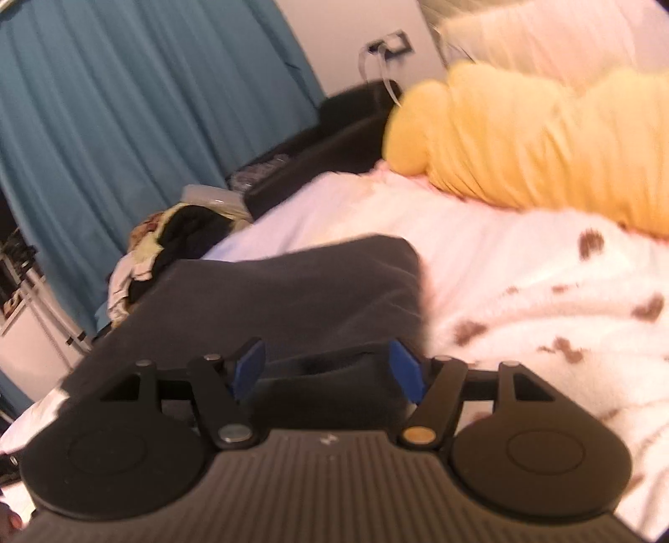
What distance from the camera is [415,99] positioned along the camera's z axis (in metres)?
0.512

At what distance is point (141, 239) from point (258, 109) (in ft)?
2.840

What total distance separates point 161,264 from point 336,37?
120.4 centimetres

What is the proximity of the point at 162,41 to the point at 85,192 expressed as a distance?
83.6cm

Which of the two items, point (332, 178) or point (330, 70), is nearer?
point (332, 178)

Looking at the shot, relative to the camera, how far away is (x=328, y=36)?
1154 millimetres

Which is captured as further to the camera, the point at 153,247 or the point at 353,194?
the point at 153,247

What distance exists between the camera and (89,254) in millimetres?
1234

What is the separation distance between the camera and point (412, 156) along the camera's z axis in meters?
0.515

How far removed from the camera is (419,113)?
0.495 meters

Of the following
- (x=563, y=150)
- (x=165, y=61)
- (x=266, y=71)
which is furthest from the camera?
(x=266, y=71)

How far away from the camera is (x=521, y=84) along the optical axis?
1.039ft

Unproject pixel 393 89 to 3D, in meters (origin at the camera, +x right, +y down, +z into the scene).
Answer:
(0.252, -0.696, 1.038)

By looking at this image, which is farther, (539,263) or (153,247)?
(153,247)

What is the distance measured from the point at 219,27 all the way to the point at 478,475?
5.846 feet

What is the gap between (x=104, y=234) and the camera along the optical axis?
1.244 metres

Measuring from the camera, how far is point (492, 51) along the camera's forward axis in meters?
0.440

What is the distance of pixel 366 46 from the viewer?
3.367ft

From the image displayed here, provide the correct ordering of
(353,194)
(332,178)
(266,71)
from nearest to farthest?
(353,194), (332,178), (266,71)

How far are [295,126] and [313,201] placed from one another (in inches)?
48.21

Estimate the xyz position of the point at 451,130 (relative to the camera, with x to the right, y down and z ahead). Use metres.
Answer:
(0.192, -0.217, 0.422)

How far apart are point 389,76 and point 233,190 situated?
843mm

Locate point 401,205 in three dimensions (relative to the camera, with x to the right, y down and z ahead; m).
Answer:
(0.094, -0.083, 0.386)
